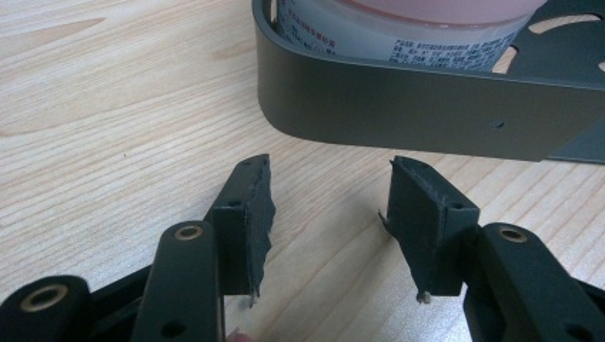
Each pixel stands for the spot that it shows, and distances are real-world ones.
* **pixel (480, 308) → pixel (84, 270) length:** 109 millimeters.
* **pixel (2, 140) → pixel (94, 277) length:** 70 millimeters.
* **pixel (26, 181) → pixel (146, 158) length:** 40 millimeters.
